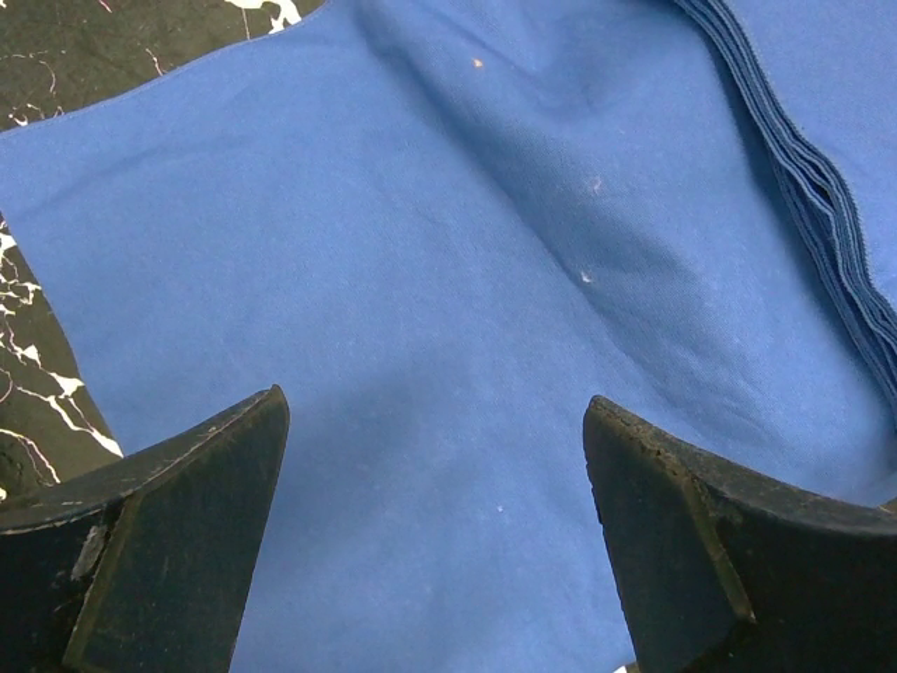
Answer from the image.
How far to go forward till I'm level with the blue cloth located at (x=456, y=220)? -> 117 mm
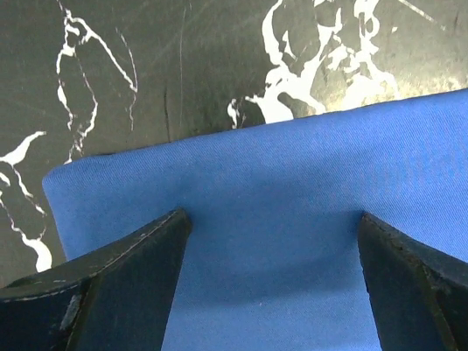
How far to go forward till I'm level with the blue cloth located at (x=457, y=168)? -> 13 mm
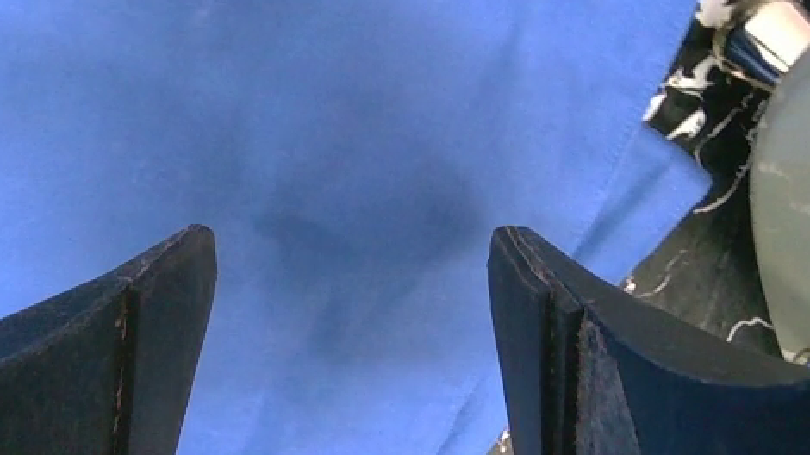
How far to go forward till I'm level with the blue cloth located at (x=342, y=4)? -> 55 mm
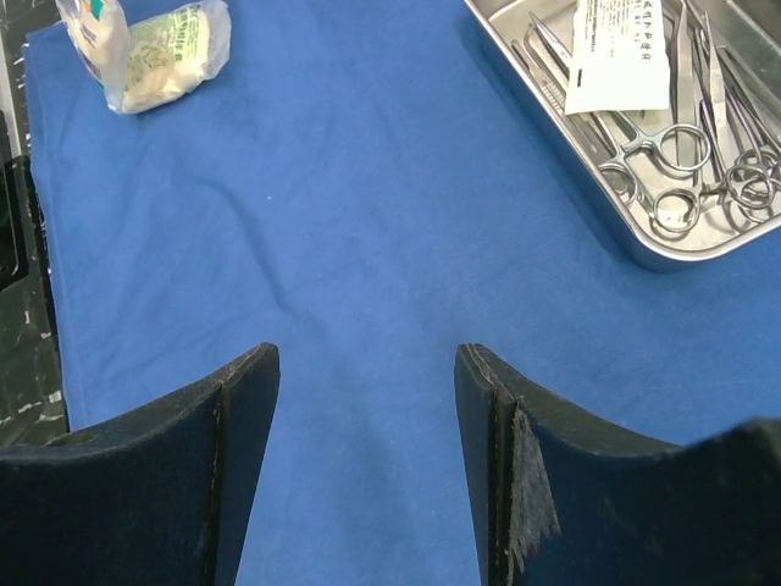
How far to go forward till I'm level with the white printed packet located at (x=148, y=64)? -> 302 mm
